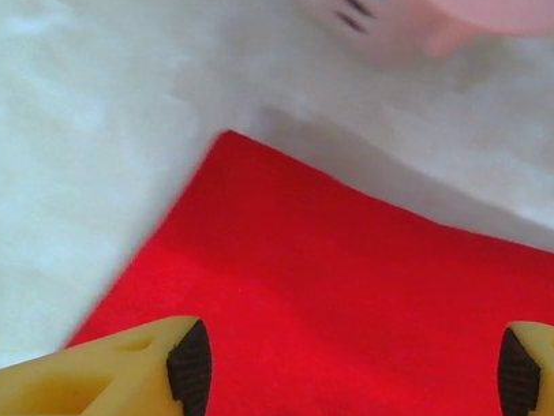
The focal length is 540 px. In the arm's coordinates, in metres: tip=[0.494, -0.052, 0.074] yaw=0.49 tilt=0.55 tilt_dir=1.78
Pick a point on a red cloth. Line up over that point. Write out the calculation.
Red cloth: at (356, 315)
Spot straight below the gripper: (320, 289)
Gap right in the picture ≈ 0.010 m
Gap up in the picture ≈ -0.007 m
Picture right, in the arm's axes = (cos(yaw), sin(yaw)) = (cos(0.49), sin(0.49)) = (0.882, 0.471)
Picture up, in the arm's axes = (-sin(yaw), cos(yaw)) = (-0.471, 0.882)
Move = gap right × picture right + gap up × picture up = 0.010 × (0.882, 0.471) + (-0.007) × (-0.471, 0.882) = (0.012, -0.001) m
Goal = tip + move = (0.494, -0.052) + (0.012, -0.001) = (0.506, -0.053) m
Length of the move = √(0.012² + (-0.001)²) = 0.012 m
Lined up already (within 0.02 m)? 0.012 < 0.02, so yes
